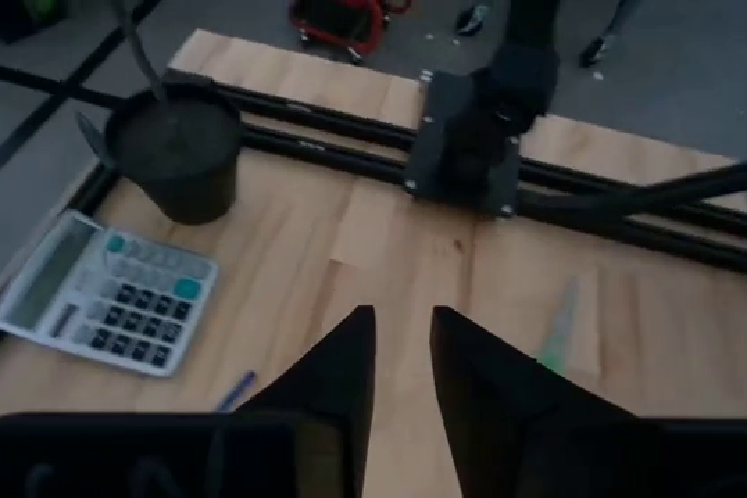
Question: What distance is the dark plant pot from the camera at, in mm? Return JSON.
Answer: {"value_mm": 398}

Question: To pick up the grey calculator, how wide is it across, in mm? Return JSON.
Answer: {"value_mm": 149}

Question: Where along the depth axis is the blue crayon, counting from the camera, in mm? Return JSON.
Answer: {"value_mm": 382}

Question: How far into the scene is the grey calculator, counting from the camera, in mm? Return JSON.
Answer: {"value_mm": 392}

